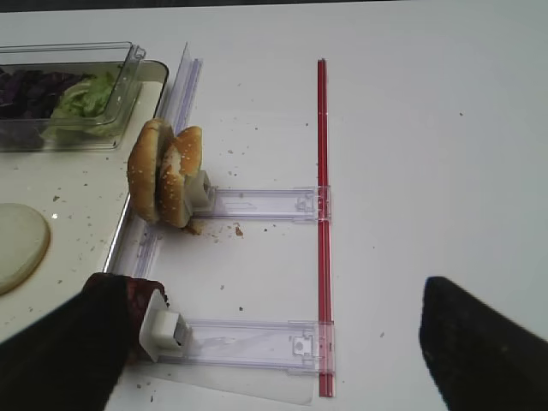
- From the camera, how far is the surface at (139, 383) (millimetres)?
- 307mm from the camera.
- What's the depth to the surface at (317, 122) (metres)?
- It's about 0.455m away.
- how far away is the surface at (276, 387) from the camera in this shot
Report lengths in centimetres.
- It's about 30.0cm away.
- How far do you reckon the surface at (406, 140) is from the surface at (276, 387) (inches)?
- Roughly 10.5in.
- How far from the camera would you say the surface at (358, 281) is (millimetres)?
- 341mm or so.
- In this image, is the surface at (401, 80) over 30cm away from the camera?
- yes
